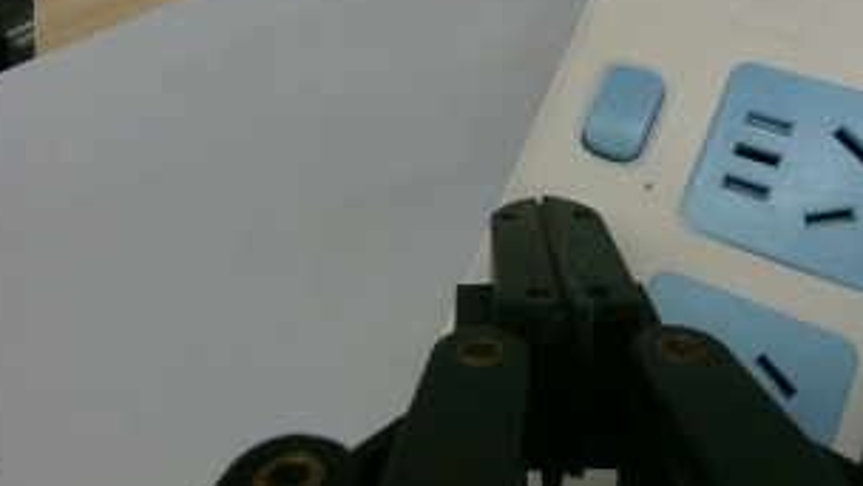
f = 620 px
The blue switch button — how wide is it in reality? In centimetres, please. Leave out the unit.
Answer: 1.1
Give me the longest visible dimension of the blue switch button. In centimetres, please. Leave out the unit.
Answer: 1.9
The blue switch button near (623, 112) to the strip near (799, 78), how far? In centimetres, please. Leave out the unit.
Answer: 3.2
